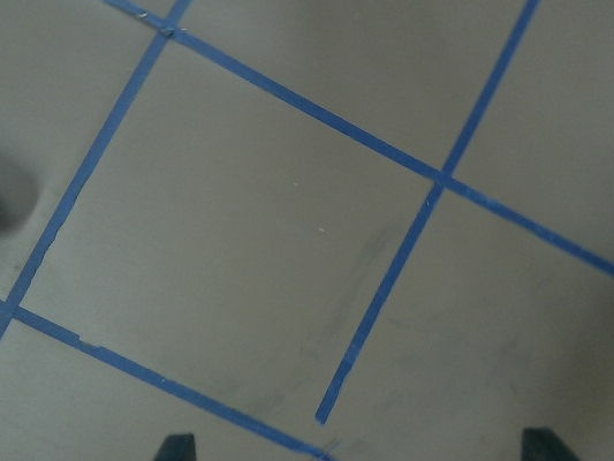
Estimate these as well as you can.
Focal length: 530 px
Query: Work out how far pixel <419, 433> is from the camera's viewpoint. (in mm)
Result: Close to 409 mm.
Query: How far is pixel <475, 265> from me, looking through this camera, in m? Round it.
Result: Estimated at 0.42 m.
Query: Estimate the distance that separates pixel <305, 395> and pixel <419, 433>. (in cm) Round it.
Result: Around 9 cm.
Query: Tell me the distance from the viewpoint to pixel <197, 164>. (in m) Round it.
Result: About 0.40 m.
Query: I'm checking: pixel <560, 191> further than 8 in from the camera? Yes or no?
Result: yes
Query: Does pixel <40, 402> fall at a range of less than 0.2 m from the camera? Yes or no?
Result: no
